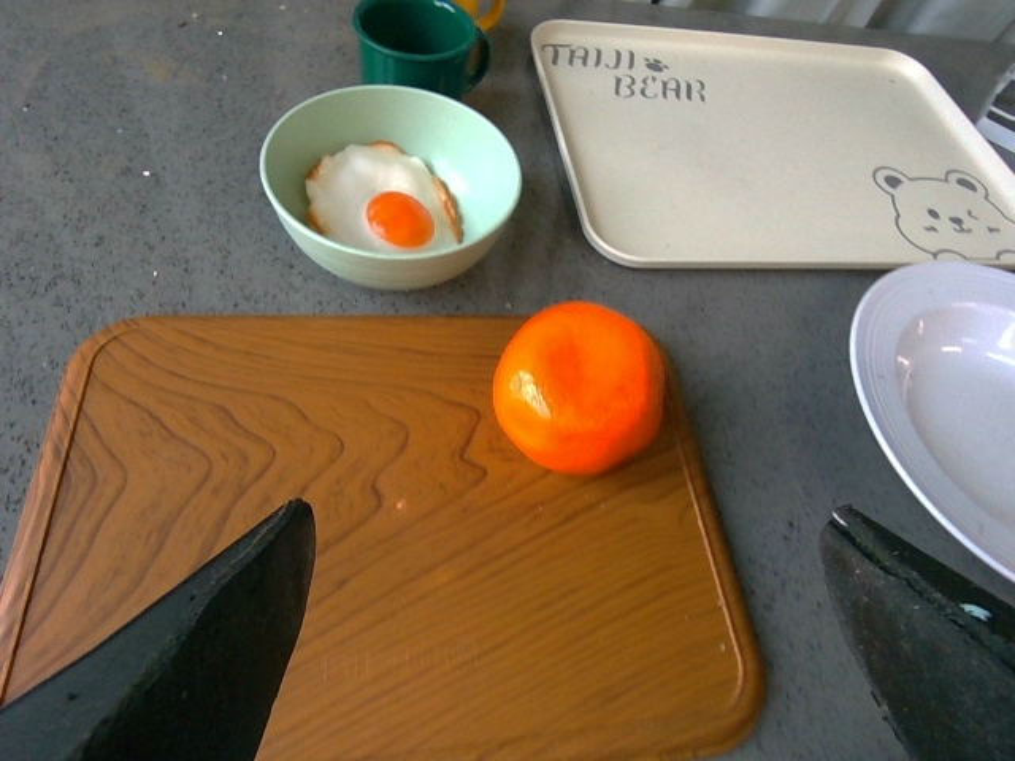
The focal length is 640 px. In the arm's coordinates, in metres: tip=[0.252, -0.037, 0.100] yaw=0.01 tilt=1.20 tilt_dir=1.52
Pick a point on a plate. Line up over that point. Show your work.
Plate: at (931, 336)
Spot straight below the gripper: (448, 725)
Offset right in the image ≈ 0.269 m
Offset up in the image ≈ 0.210 m
Image right, in the arm's axes = (cos(yaw), sin(yaw)) = (cos(0.01), sin(0.01)) = (1.000, 0.010)
Image up, in the arm's axes = (-sin(yaw), cos(yaw)) = (-0.010, 1.000)
Move = offset right · image right + offset up · image up = 0.269 · (1.000, 0.010) + 0.210 · (-0.010, 1.000) = (0.267, 0.213) m
Goal = tip + move = (0.252, -0.037) + (0.267, 0.213) = (0.519, 0.176) m
Length of the move = √(0.267² + 0.213²) = 0.342 m
Lined up to begin with (within 0.02 m)? 0.342 ≥ 0.02, so no
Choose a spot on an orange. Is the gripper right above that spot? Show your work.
Orange: at (579, 376)
Spot straight below the gripper: (448, 725)
Offset right in the image ≈ 0.037 m
Offset up in the image ≈ 0.114 m
Image right, in the arm's axes = (cos(yaw), sin(yaw)) = (cos(0.01), sin(0.01)) = (1.000, 0.010)
Image up, in the arm's axes = (-sin(yaw), cos(yaw)) = (-0.010, 1.000)
Move = offset right · image right + offset up · image up = 0.037 · (1.000, 0.010) + 0.114 · (-0.010, 1.000) = (0.036, 0.114) m
Goal = tip + move = (0.252, -0.037) + (0.036, 0.114) = (0.288, 0.077) m
Length of the move = √(0.036² + 0.114²) = 0.120 m
Lined up (within 0.02 m)? 0.120 ≥ 0.02, so no
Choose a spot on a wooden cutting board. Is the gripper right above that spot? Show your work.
Wooden cutting board: at (509, 609)
Spot straight below the gripper: (448, 725)
Offset right in the image ≈ 0.021 m
Offset up in the image ≈ 0.043 m
Image right, in the arm's axes = (cos(yaw), sin(yaw)) = (cos(0.01), sin(0.01)) = (1.000, 0.010)
Image up, in the arm's axes = (-sin(yaw), cos(yaw)) = (-0.010, 1.000)
Move = offset right · image right + offset up · image up = 0.021 · (1.000, 0.010) + 0.043 · (-0.010, 1.000) = (0.021, 0.043) m
Goal = tip + move = (0.252, -0.037) + (0.021, 0.043) = (0.273, 0.006) m
Length of the move = √(0.021² + 0.043²) = 0.048 m
Lined up (within 0.02 m)? 0.048 ≥ 0.02, so no
